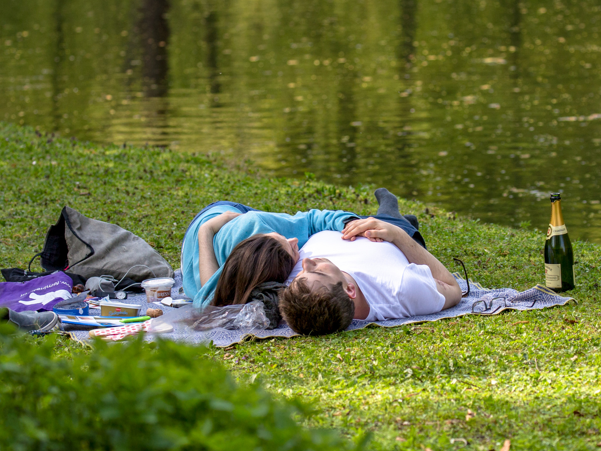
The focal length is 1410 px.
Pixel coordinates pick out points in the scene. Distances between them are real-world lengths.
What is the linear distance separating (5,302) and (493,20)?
5415 cm

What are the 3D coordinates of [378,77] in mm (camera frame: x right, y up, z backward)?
(2358, 4459, -42480)

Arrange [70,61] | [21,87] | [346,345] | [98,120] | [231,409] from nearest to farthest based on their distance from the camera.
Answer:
[231,409]
[346,345]
[98,120]
[21,87]
[70,61]

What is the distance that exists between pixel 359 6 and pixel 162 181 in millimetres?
57292

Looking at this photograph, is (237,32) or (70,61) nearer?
(70,61)

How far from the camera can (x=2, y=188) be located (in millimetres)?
18479

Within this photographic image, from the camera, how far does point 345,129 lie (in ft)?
101

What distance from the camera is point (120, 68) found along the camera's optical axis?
4979 cm

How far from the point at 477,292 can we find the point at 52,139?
52.4 ft

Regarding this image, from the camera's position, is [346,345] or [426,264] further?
[426,264]

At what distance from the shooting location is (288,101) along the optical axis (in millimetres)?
36764

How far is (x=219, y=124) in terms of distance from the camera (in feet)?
103

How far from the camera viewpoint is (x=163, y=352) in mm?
4138

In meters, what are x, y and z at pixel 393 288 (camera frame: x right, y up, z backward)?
(0.64, -0.43, -9.67)

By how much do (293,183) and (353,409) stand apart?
41.7 feet

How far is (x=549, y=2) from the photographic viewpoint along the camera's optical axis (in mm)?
70603

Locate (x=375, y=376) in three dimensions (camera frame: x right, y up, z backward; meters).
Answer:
(0.41, -0.81, -7.60)

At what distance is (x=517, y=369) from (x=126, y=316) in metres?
3.73

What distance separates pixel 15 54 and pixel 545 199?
37804 mm

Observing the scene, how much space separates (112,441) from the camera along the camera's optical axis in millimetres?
3608

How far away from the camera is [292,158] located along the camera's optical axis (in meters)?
26.5

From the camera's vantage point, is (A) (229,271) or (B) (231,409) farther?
(A) (229,271)

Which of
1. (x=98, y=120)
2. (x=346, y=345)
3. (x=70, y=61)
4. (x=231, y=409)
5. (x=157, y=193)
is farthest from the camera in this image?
(x=70, y=61)
